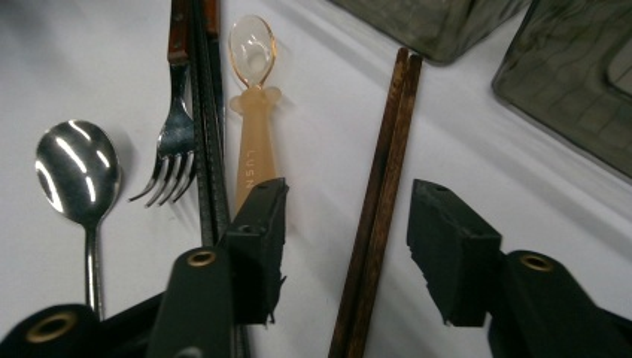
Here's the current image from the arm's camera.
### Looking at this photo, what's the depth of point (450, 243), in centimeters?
7.1 cm.

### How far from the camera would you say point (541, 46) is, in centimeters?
12.7 cm.

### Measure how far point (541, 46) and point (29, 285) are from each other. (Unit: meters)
0.234 m.

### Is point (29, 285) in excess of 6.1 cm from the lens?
Yes.

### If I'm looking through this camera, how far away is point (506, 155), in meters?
0.144 m.

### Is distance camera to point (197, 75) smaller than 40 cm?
Yes.

